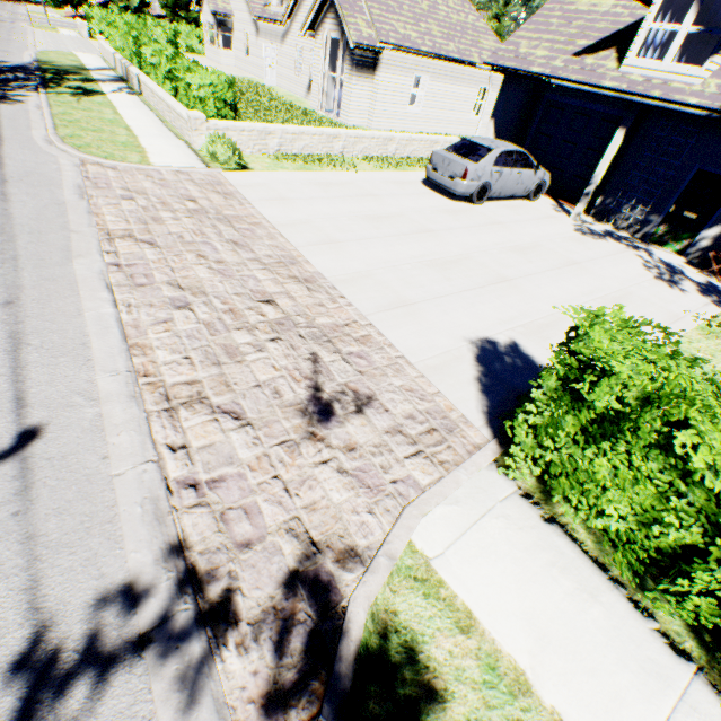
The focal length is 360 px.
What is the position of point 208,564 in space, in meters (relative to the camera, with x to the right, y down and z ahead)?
(-1.19, 1.60, 2.83)

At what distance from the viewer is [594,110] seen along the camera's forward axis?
12858mm

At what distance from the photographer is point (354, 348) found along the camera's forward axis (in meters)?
5.14

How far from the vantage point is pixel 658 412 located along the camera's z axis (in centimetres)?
259

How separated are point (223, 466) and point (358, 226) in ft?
22.2

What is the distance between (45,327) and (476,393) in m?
5.53

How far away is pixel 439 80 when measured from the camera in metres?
19.2

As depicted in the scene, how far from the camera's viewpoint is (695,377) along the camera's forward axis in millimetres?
2808

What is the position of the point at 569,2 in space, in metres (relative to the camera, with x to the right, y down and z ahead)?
(7.13, -12.21, 12.30)

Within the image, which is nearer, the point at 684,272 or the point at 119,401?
the point at 119,401

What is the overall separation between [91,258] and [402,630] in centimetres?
656

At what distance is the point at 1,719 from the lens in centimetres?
210

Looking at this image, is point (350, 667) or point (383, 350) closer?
point (350, 667)

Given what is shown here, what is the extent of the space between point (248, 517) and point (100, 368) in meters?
2.56

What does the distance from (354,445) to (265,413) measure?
1048mm

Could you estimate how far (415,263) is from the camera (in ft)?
24.8

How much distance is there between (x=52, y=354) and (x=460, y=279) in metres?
6.64

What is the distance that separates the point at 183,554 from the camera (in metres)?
2.86

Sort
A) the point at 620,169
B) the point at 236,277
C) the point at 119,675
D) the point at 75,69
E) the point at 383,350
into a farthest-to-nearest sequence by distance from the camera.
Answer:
the point at 75,69, the point at 620,169, the point at 236,277, the point at 383,350, the point at 119,675

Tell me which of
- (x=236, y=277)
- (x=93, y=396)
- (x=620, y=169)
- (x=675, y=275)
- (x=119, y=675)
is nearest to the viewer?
(x=119, y=675)

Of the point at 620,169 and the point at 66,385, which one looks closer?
the point at 66,385

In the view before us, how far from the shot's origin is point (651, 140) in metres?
10.7

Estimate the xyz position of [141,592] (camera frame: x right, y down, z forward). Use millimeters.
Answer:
(-1594, 1695, 2636)
